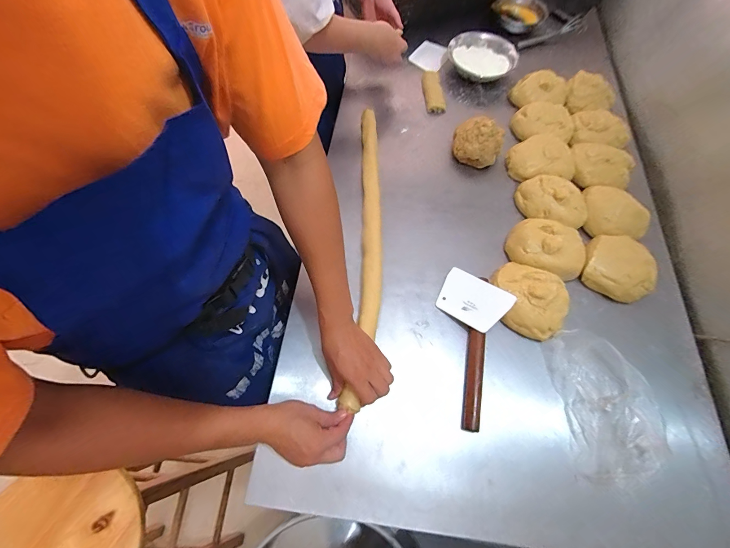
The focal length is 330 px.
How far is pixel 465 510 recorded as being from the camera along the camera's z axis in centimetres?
49.7

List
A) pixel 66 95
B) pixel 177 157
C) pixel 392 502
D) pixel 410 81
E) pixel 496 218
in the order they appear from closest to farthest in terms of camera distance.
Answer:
pixel 66 95 → pixel 177 157 → pixel 392 502 → pixel 496 218 → pixel 410 81

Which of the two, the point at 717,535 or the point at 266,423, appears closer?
the point at 266,423

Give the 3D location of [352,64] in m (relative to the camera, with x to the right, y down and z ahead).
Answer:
(-0.035, -0.576, 0.896)

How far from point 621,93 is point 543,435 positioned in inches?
36.64

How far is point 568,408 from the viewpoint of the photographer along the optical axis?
1.831 ft

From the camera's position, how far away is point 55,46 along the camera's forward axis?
173mm

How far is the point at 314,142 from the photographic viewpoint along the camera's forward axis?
1.372 ft

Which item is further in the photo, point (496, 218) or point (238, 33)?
point (496, 218)

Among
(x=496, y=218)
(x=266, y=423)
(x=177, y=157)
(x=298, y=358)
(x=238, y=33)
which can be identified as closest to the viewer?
(x=177, y=157)

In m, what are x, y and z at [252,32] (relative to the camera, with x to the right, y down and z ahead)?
(-0.100, -0.214, 0.288)

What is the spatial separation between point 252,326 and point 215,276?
0.513 ft

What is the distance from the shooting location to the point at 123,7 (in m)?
0.196

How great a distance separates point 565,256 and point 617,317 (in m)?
0.160

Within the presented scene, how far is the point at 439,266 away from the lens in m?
0.671

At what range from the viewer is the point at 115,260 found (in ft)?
0.808

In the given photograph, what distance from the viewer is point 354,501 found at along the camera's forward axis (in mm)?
497

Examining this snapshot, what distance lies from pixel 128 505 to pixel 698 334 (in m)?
1.085

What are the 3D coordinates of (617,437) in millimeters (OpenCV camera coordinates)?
(404, 261, 520)

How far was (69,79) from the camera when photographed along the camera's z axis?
0.182 m

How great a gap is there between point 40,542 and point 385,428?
0.588m

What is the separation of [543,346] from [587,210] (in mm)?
325
